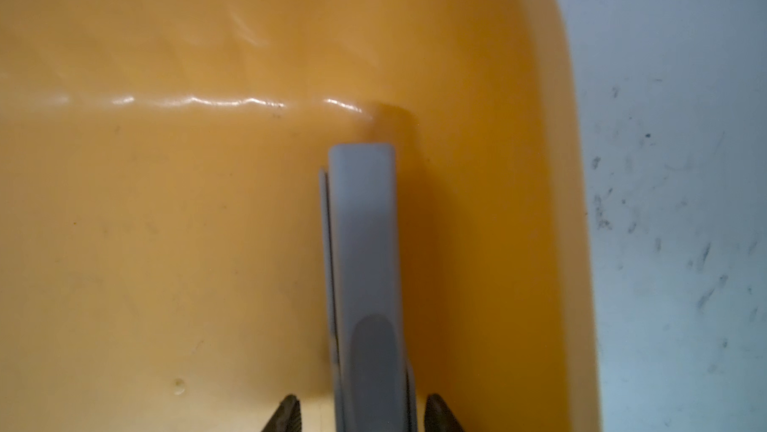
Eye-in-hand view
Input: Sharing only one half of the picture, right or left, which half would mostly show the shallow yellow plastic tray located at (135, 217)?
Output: Left
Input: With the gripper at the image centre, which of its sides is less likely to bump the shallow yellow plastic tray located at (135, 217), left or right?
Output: Right
